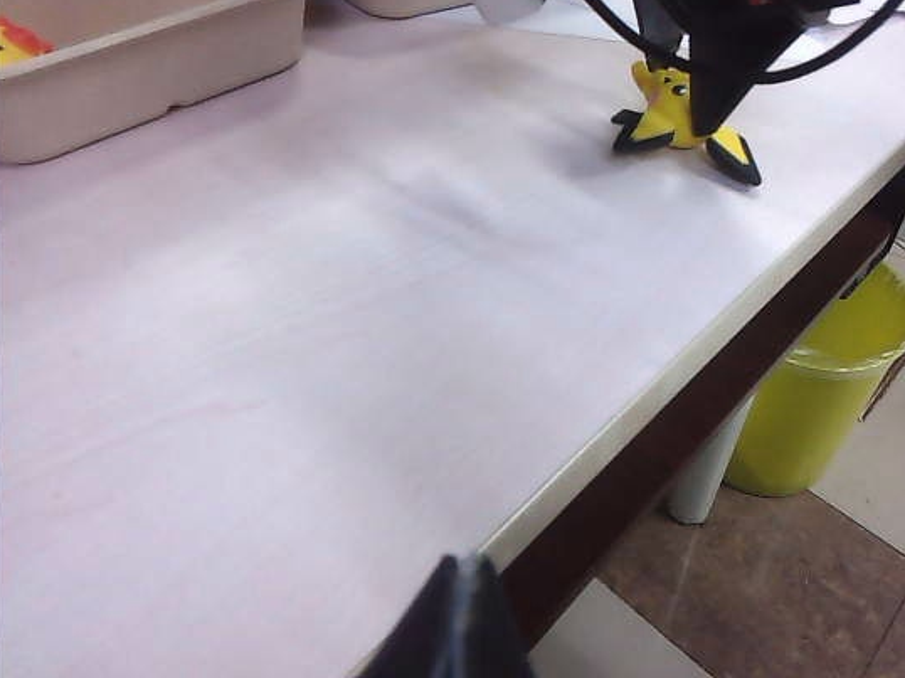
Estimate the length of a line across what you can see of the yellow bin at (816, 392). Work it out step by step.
True size ~ 34.4 cm
Edges: (749, 491), (896, 276)
Apparent size = sqrt((896 - 749)**2 + (491 - 276)**2) = 260 px
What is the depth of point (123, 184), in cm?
30.7
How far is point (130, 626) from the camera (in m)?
0.183
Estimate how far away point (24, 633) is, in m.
0.180
